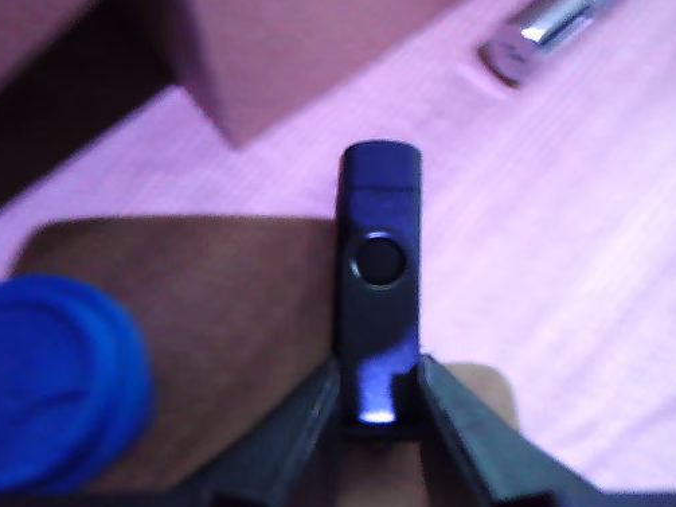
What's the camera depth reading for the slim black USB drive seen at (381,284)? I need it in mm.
134

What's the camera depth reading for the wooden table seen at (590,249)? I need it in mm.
152

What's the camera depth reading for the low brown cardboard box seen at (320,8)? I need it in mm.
130

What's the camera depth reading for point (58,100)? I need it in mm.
161

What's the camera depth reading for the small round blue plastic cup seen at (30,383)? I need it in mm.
96

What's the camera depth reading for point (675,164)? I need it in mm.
161

